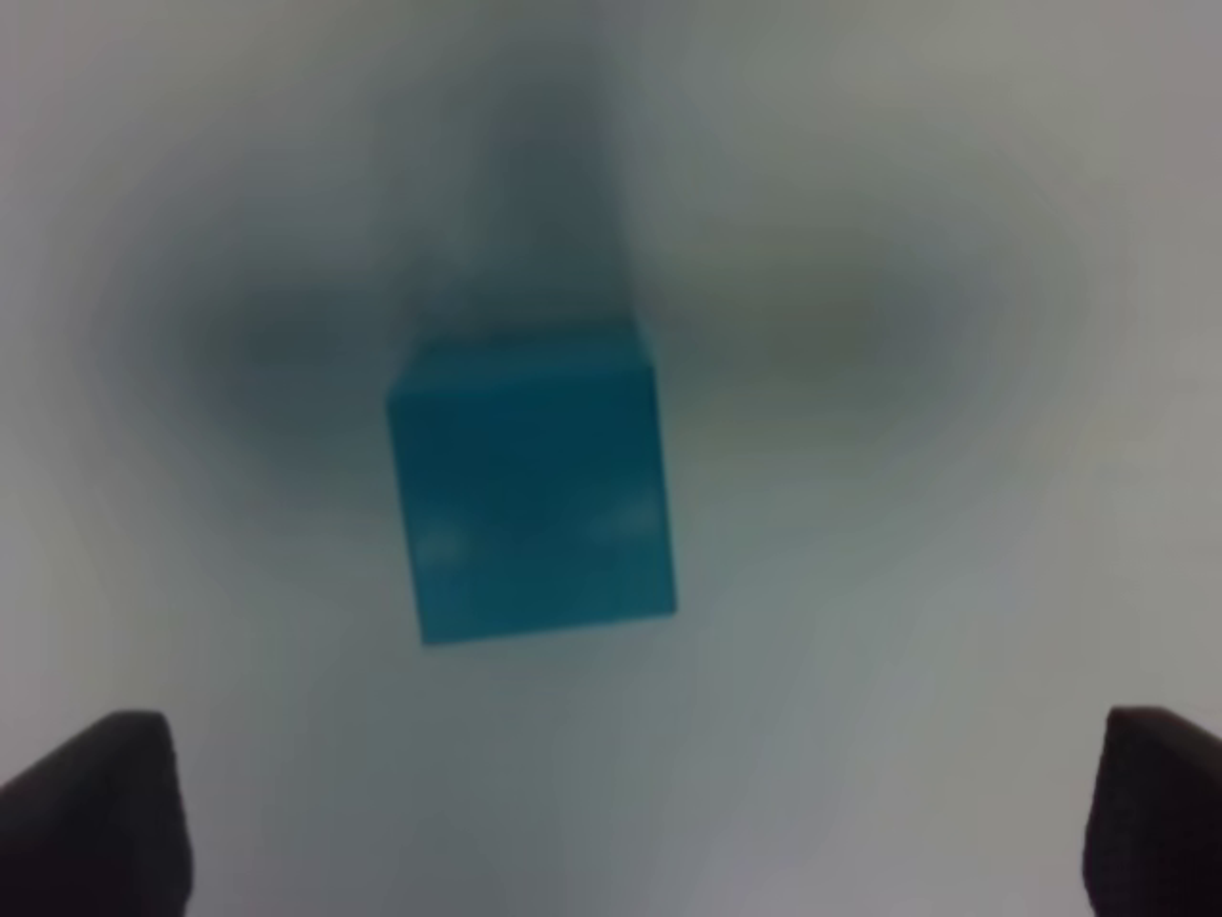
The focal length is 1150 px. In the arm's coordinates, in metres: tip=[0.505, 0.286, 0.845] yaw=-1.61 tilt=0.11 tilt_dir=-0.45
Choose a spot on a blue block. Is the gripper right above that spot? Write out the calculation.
Blue block: at (527, 444)
Where the gripper would land: (626, 553)
Gap right in the picture: about -0.014 m
Gap up in the picture: about 0.017 m
Picture right, in the arm's axes = (cos(yaw), sin(yaw)) = (cos(-1.61), sin(-1.61)) = (-0.039, -0.999)
Picture up, in the arm's axes = (-sin(yaw), cos(yaw)) = (0.999, -0.039)
Move = gap right * picture right + gap up * picture up = -0.014 * (-0.039, -0.999) + 0.017 * (0.999, -0.039) = (0.018, 0.013) m
Goal = tip + move = (0.505, 0.286) + (0.018, 0.013) = (0.523, 0.299) m
Length of the move = sqrt(0.018^2 + 0.013^2) = 0.022 m
Lined up (within 0.02 m)? 0.022 >= 0.02, so no
